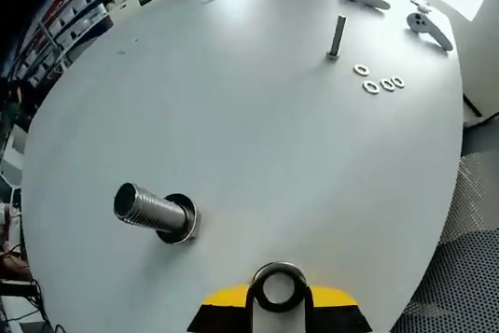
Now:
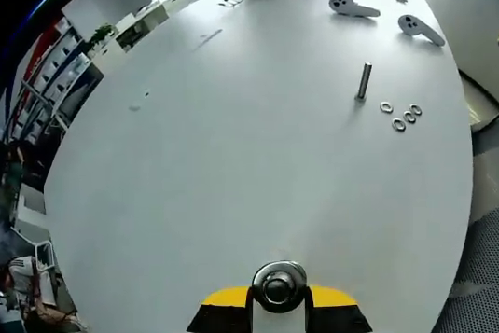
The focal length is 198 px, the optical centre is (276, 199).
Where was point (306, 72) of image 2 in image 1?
[286, 30]
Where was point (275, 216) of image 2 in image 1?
[193, 145]
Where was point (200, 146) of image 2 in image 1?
[157, 79]
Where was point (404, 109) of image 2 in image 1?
[383, 77]
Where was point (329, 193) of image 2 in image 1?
[260, 130]
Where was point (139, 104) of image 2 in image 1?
[129, 45]
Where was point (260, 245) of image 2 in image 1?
[168, 174]
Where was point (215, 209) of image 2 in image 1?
[144, 133]
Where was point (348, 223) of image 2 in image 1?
[272, 167]
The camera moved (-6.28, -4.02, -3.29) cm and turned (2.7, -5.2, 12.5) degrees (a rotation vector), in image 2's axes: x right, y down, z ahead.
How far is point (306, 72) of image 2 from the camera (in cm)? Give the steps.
Match in image 1: (286, 30)
Lens distortion: too large to triangulate
Depth by eye ≈ 24.7 cm
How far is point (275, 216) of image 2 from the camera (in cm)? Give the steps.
Match in image 1: (193, 145)
Lens distortion: too large to triangulate
Depth by eye ≈ 19.3 cm
